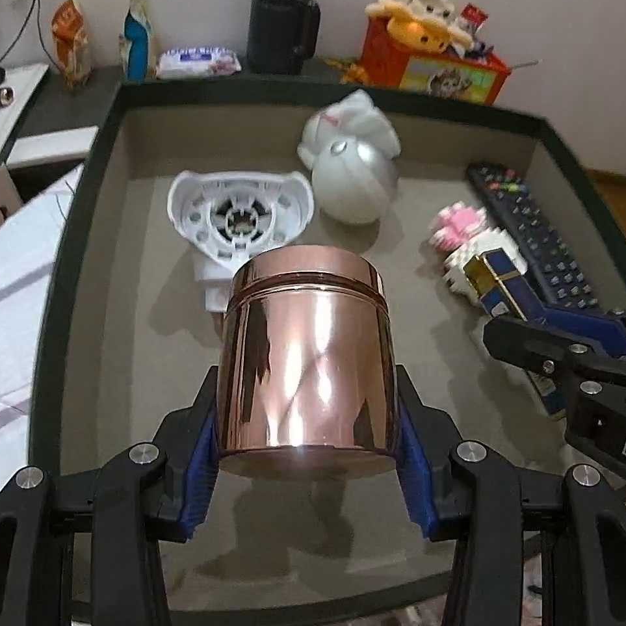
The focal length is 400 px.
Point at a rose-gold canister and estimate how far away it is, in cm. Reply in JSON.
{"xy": [307, 369], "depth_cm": 8.7}
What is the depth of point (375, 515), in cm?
13.8
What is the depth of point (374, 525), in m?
0.135
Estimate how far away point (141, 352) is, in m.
0.163
